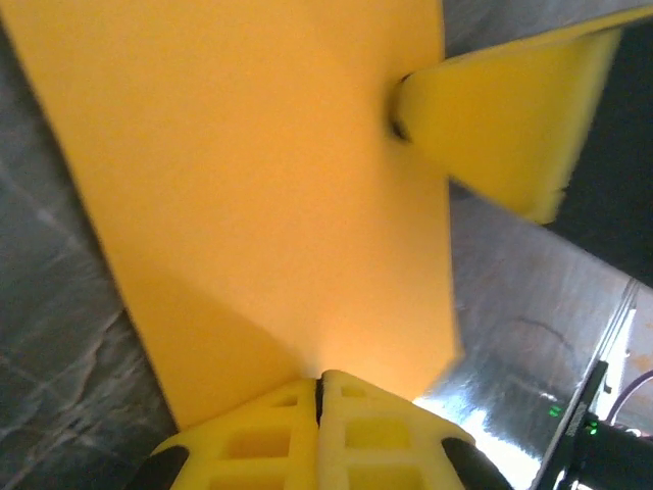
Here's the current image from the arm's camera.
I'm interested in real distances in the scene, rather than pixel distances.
(1) Compute the norm of the vector from point <586, 53> to point <289, 148>. Round it.
Solution: 2 inches.
(2) What depth does the camera see point <97, 290> at? Round it.
Solution: 2 inches.
(3) Judge whether point <196, 405> lies more than 6 inches away from the camera.
Solution: No.
(4) Can you tell how far point <355, 431> is from the camera? Round it.
Solution: 3 inches.
(5) depth from camera for point <294, 35>
Round it.
Solution: 3 inches.
